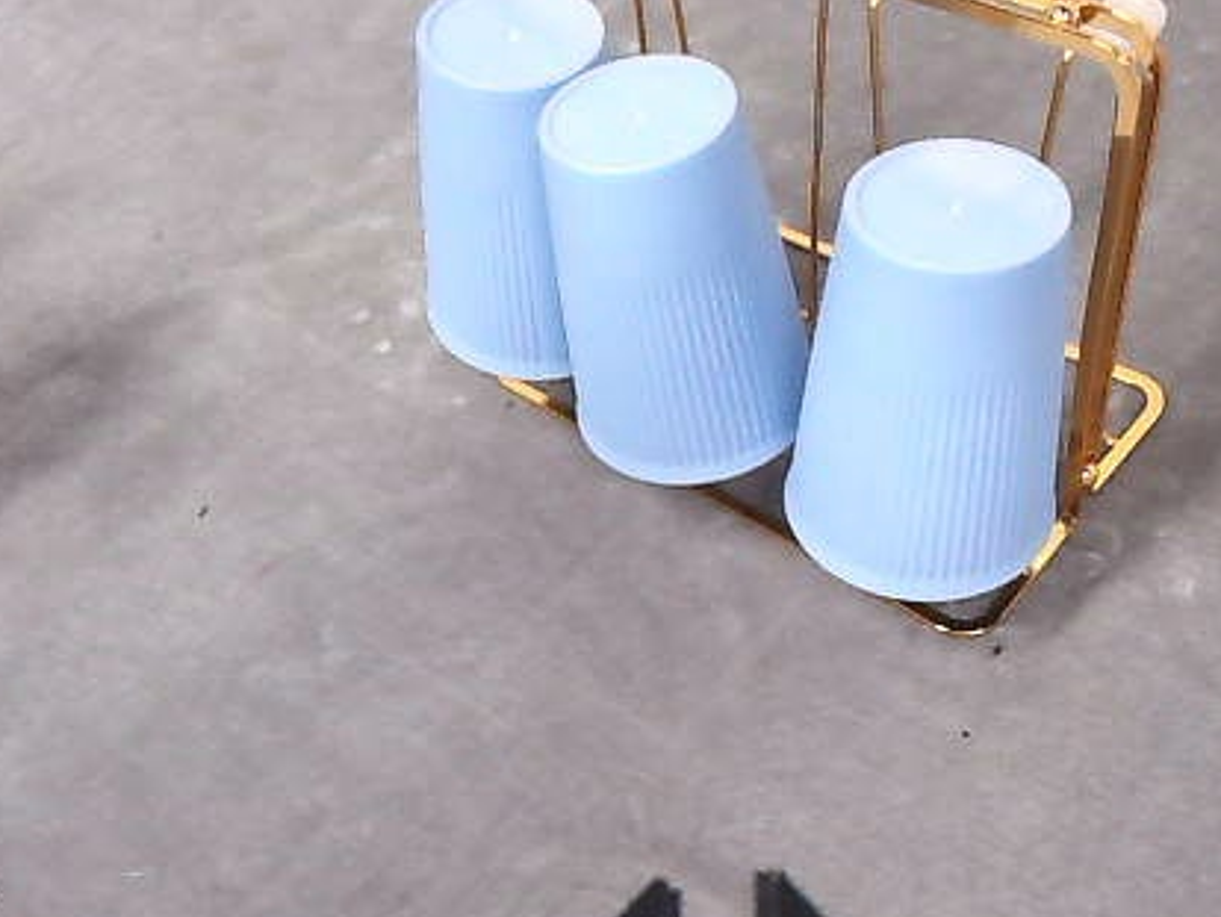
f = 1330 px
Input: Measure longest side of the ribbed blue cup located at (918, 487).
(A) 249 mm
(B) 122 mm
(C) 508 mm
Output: B
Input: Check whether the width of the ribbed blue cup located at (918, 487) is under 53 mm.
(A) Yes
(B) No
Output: B
